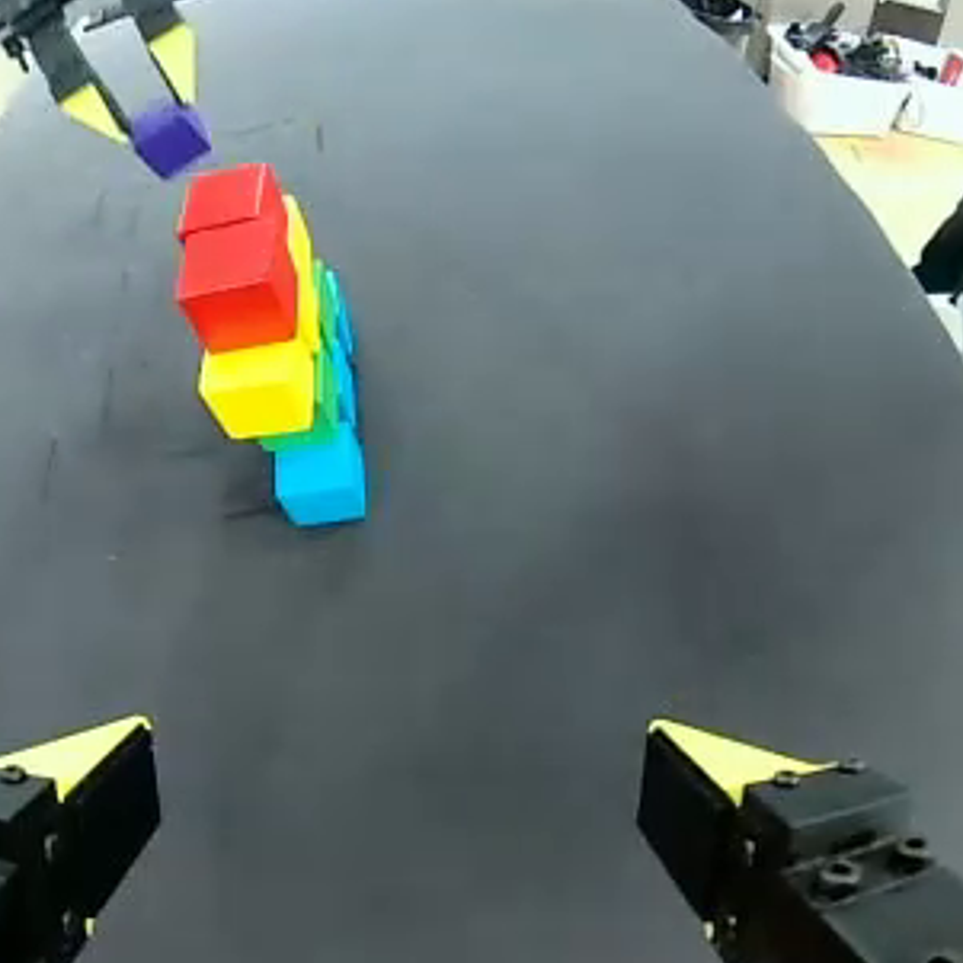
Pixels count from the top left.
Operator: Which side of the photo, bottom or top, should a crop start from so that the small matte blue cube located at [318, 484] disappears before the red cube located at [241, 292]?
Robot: bottom
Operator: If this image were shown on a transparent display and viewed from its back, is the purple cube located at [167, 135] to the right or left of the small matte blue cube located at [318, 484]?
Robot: right
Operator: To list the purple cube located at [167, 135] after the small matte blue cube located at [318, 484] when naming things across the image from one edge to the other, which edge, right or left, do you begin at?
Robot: right
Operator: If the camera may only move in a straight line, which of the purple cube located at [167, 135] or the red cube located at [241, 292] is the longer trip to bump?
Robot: the purple cube
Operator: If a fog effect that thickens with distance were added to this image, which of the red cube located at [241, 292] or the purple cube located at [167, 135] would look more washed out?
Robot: the purple cube
